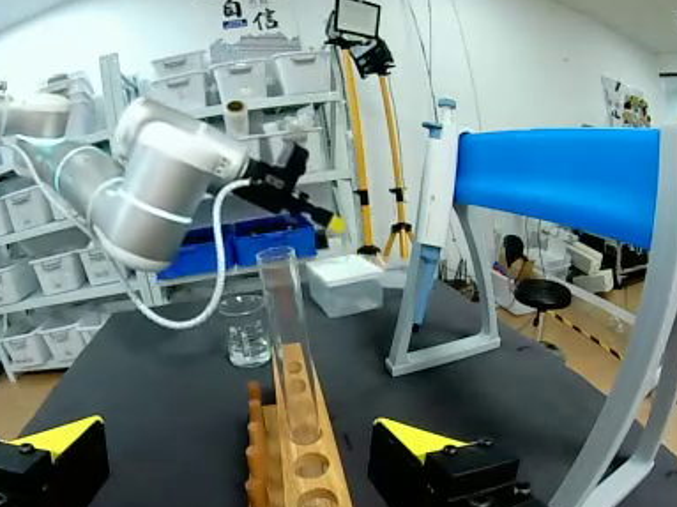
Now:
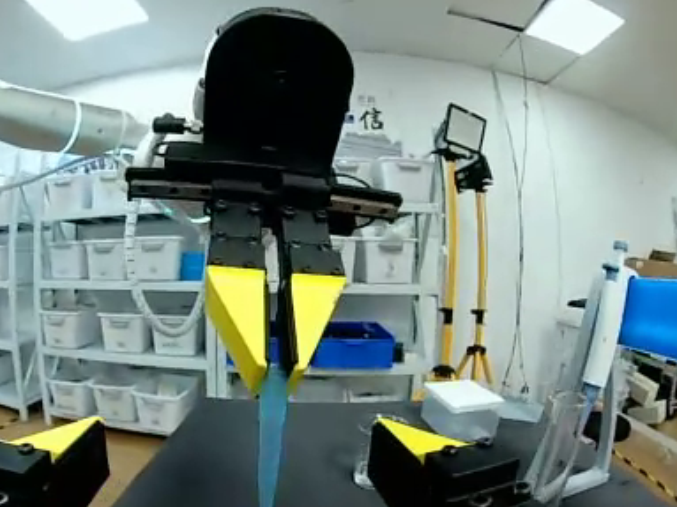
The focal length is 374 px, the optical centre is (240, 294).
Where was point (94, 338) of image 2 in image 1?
[33, 286]
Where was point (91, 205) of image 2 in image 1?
[1, 161]
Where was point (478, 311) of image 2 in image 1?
[396, 190]
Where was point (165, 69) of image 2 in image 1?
[58, 10]
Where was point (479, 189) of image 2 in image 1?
[382, 73]
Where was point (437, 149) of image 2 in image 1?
[330, 39]
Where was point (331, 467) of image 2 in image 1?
[214, 351]
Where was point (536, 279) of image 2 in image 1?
hidden
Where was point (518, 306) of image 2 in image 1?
hidden
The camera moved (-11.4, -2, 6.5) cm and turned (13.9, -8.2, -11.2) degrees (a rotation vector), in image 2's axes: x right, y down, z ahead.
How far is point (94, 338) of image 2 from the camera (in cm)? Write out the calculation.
Match in image 1: (33, 286)
Lens distortion: too large to triangulate
Depth ≈ 229.0 cm
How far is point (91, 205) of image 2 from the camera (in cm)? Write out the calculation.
Match in image 1: (1, 161)
Lens distortion: too large to triangulate
Depth ≈ 207.7 cm
